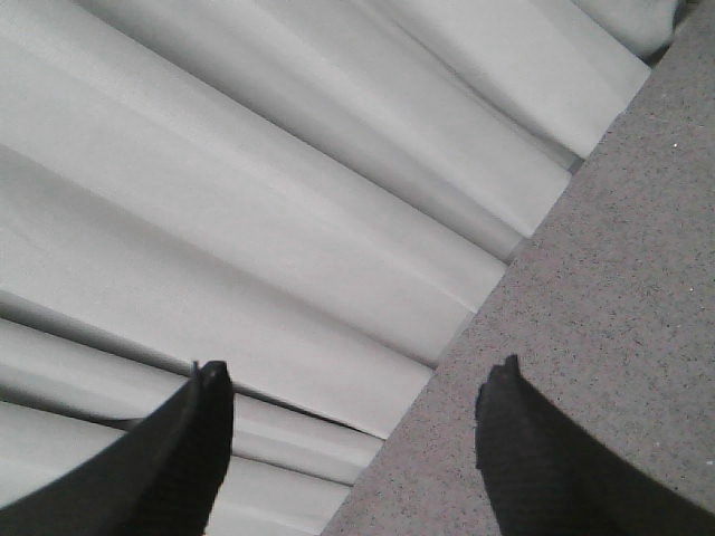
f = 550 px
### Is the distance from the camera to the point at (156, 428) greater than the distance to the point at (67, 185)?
nope

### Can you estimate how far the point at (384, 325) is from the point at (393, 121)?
24.7 centimetres

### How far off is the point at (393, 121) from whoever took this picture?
52.8 centimetres

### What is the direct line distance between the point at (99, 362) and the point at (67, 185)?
16.2 centimetres

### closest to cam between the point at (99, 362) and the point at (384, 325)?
the point at (99, 362)

